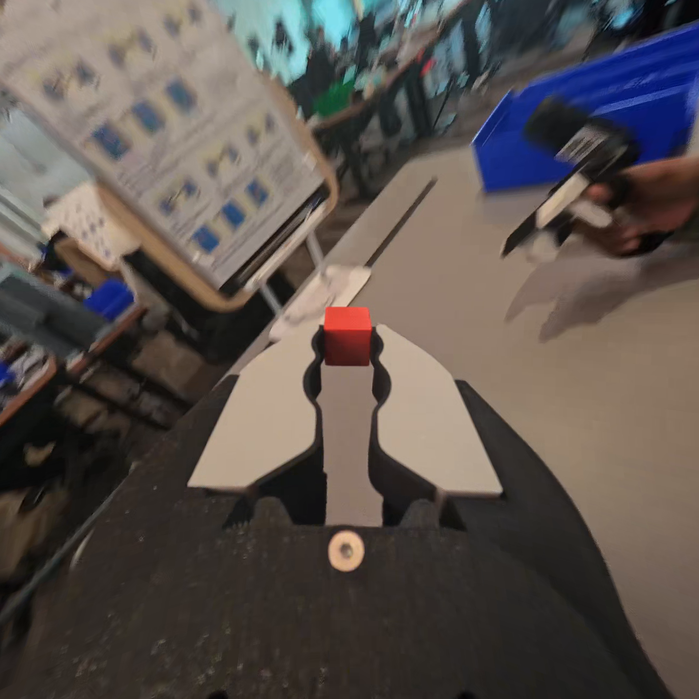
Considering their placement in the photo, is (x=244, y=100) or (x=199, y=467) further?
(x=244, y=100)

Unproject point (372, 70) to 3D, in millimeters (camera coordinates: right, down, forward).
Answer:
(195, -2354, 2474)

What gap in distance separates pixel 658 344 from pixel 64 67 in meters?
0.709

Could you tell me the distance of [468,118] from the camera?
281.6 cm

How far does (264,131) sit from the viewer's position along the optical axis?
465mm

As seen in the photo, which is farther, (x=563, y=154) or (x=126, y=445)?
(x=126, y=445)

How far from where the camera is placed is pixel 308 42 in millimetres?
4523

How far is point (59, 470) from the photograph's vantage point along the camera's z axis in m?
1.910

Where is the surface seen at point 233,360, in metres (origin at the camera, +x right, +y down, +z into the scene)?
(-0.537, 0.051, 1.355)

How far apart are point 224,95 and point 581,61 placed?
3.496 meters

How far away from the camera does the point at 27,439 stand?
1709 millimetres

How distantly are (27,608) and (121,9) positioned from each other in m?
2.586

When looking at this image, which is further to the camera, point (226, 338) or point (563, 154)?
point (226, 338)

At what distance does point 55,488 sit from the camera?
216.3 cm

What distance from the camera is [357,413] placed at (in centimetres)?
42.2

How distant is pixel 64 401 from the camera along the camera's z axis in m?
3.170

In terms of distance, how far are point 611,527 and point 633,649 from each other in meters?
0.278
